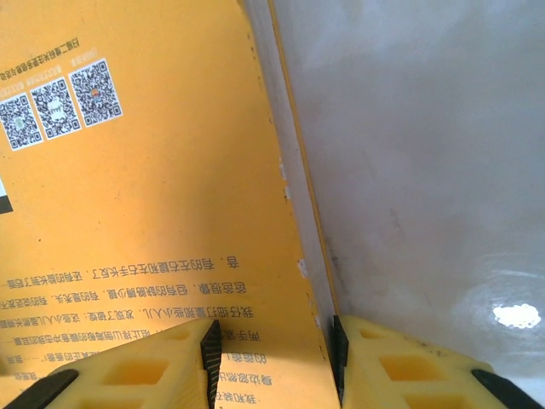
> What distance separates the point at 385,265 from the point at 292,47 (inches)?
About 2 inches
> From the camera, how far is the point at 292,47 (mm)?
About 79 millimeters
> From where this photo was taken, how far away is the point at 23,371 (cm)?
About 13 centimeters
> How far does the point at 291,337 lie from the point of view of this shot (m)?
About 0.08 meters
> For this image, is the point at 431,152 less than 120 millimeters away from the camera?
Yes
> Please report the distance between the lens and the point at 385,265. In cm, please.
About 9 centimeters
